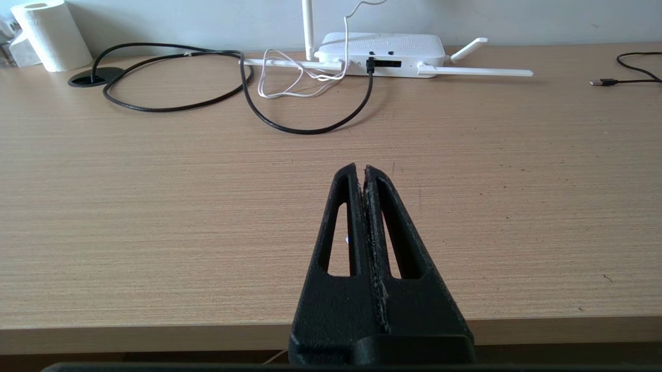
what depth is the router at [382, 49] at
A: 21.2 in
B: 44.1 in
A
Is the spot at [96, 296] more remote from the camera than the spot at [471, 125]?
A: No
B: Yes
A
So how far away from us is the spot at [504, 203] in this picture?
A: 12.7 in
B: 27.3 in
A
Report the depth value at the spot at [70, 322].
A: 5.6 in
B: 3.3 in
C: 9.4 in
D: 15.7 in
C
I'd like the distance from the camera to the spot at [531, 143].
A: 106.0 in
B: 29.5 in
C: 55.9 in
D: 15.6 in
D
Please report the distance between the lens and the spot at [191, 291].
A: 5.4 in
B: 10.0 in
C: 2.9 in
B
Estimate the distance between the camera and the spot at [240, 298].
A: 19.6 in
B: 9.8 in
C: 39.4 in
B
